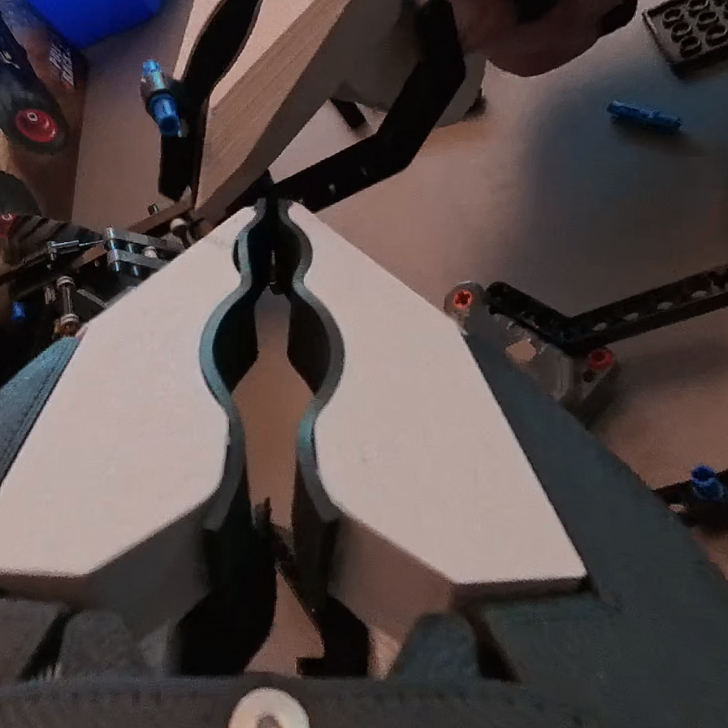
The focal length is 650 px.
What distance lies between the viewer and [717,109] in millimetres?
220

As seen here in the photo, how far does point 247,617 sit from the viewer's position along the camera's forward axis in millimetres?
222

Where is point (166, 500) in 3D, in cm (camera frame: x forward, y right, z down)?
(7.1, -2.2, 1.4)

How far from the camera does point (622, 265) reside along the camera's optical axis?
0.705ft

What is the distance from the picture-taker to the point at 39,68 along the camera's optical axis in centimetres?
38.4

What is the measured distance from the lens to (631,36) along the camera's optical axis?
0.802ft

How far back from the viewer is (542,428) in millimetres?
86

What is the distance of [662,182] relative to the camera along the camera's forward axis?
21.9 cm

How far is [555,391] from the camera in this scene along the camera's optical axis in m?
0.184

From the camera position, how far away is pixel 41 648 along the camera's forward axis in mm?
59
